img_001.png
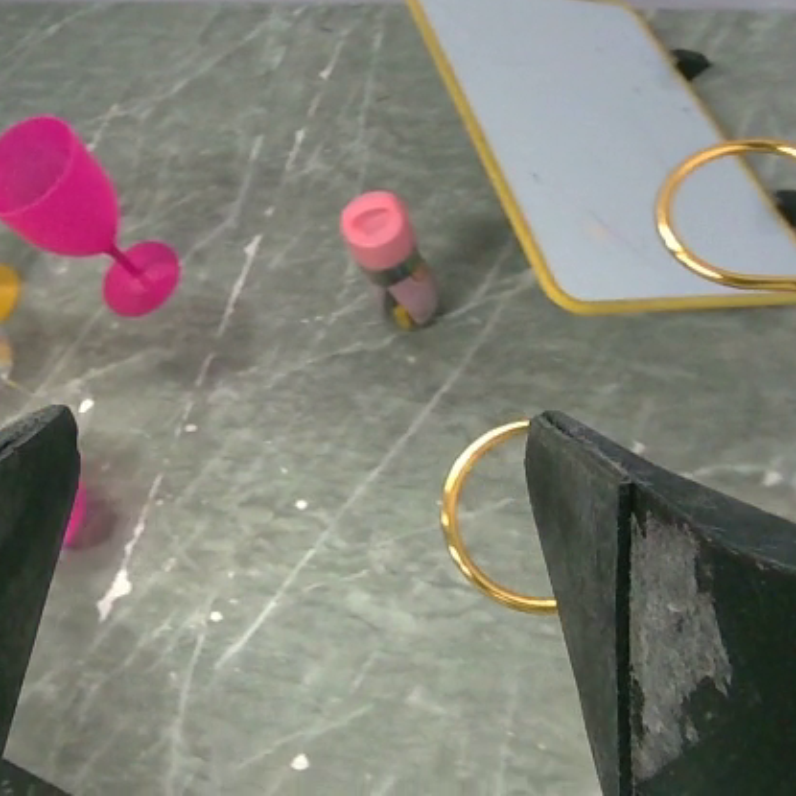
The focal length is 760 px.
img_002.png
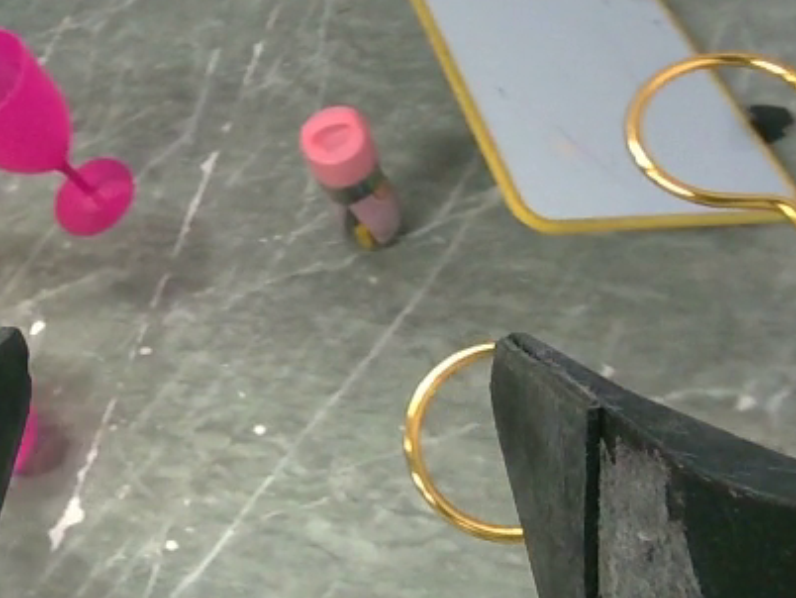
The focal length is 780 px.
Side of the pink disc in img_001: left.
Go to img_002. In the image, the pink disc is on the left.
